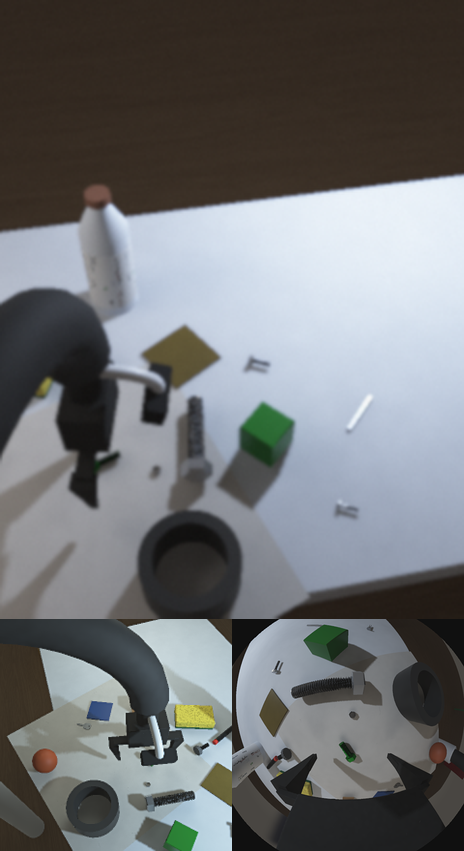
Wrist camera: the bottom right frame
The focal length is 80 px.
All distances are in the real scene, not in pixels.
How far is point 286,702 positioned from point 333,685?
9.7 cm

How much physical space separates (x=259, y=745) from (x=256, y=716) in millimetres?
75

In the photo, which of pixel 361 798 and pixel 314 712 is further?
pixel 361 798

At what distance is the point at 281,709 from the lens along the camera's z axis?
0.115 m

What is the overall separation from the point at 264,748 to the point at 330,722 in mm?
200

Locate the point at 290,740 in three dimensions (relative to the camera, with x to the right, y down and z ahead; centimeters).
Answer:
(-11.1, 1.0, 13.6)

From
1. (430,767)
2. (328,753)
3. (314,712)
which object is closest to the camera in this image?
(314,712)

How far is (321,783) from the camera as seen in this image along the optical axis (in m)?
0.167

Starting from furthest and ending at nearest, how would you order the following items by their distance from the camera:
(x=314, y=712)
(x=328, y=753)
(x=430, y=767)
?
(x=430, y=767) > (x=328, y=753) > (x=314, y=712)

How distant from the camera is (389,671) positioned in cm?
10.4

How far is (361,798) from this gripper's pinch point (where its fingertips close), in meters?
0.165

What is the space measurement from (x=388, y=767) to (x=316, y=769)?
0.493ft

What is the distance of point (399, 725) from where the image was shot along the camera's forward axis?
5.19 inches

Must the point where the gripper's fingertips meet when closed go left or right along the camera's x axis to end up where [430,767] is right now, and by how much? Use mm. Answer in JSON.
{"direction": "right", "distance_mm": 283}

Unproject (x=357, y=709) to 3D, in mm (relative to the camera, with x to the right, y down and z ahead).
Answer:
(15, -39, 124)

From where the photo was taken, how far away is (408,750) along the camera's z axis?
0.483ft

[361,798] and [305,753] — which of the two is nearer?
[305,753]

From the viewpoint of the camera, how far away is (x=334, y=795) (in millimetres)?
181

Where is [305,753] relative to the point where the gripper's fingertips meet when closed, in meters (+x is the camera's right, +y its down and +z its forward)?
(-0.090, 0.003, 0.025)

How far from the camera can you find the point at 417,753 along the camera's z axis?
15.1 centimetres

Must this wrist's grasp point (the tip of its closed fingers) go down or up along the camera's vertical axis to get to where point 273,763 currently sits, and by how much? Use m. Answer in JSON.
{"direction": "down", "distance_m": 0.039}

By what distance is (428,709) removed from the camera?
0.339 ft

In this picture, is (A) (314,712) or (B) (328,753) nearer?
(A) (314,712)

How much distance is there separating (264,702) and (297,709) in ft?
0.327

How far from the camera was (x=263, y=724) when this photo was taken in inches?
4.88

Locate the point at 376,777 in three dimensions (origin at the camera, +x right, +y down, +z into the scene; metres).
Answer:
(0.065, 0.095, 0.164)

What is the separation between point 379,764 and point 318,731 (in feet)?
0.435
